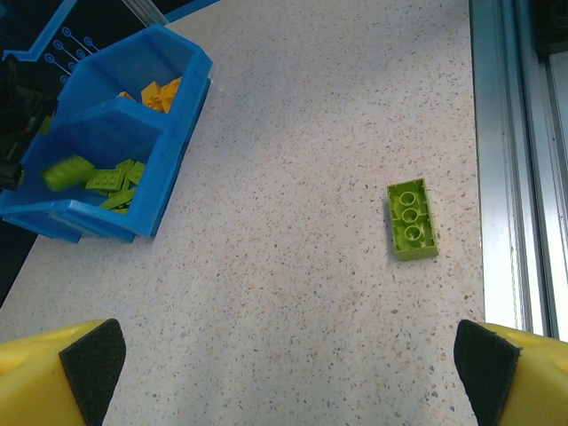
> If I flick the bin at (x=103, y=128) sideways toward whichever left-or-right border of the image is farthest, does it go right or left?
Right.
> Suppose I mirror this picture across its horizontal axis. Would the green brick at (x=409, y=206) then appear on the left or right?
Right.
